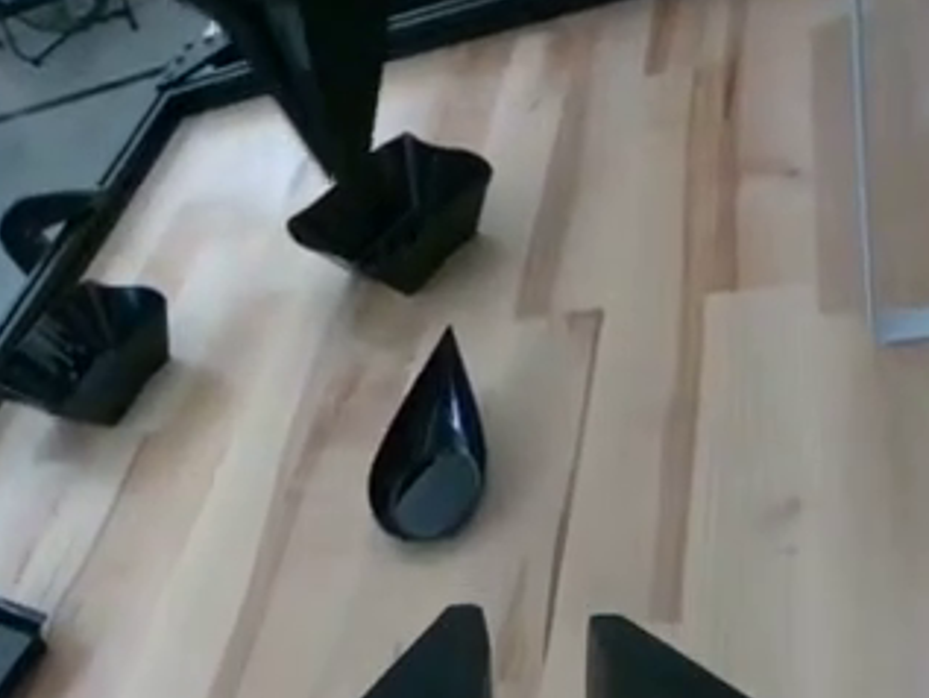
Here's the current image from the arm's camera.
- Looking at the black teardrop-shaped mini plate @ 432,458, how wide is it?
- 4.0 centimetres.
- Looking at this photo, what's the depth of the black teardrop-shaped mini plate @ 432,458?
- 35.8 centimetres.
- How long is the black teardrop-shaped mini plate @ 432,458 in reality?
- 6.4 centimetres.
